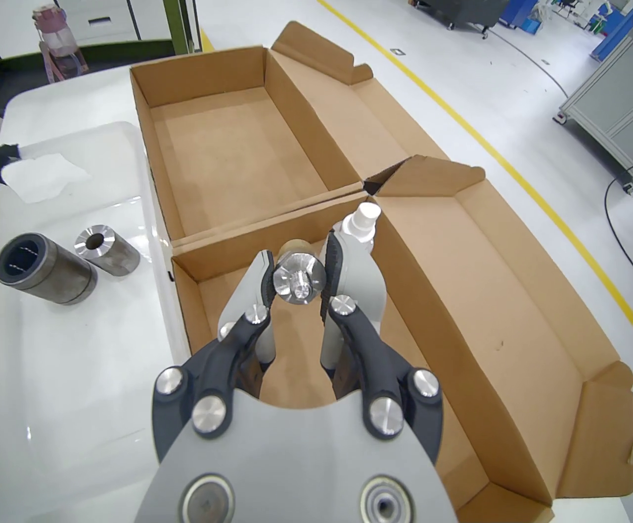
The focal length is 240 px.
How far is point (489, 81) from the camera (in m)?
2.048
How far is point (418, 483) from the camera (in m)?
0.046
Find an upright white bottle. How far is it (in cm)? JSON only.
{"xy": [361, 221], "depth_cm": 16.5}
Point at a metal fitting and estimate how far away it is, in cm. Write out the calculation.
Pixel: (294, 283)
Endpoints: (299, 250), (299, 304)
Apparent size = 304 − 250 = 54 px
Real size ≈ 2.6 cm
Distance from the camera = focal length × real size ÷ apparent size = 240 × 2.6 ÷ 54 = 11.6 cm
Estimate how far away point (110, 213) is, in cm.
29.3
